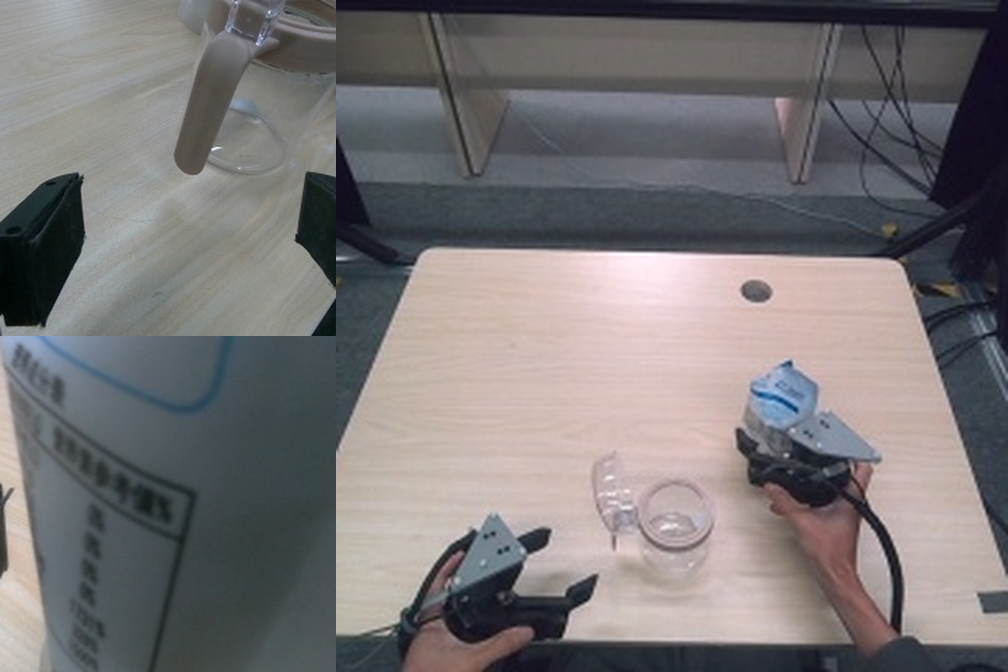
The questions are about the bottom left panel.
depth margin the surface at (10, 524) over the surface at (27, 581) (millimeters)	25
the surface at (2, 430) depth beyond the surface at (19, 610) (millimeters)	106
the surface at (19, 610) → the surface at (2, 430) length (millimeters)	149
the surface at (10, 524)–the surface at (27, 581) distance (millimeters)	38
